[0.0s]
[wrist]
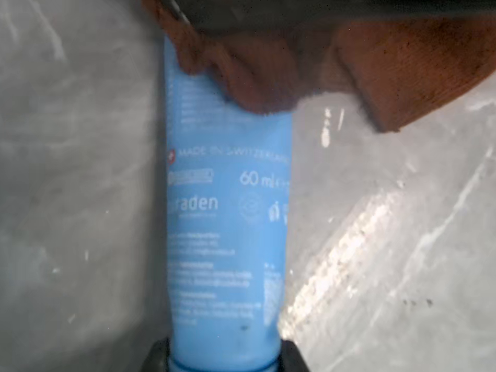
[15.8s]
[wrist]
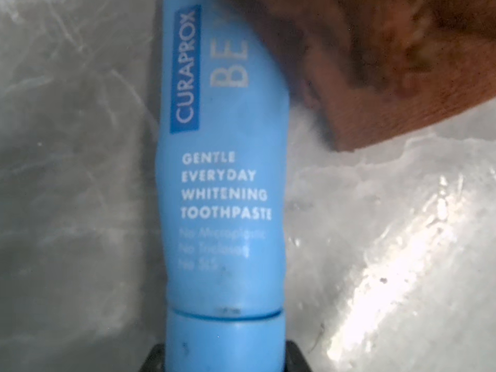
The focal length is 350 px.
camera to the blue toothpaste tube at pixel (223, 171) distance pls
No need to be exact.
3 inches, roughly.

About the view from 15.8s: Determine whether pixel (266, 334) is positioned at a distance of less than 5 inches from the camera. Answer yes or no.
Yes

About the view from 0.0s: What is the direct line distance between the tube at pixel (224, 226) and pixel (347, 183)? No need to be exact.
I get 2 inches.

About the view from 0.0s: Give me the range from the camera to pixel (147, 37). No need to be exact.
Roughly 4 inches.

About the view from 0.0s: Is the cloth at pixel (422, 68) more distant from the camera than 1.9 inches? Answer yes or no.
Yes

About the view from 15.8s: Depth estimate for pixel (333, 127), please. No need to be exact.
It's about 4 inches away.

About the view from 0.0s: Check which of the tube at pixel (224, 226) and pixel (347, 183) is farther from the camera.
Pixel (347, 183).

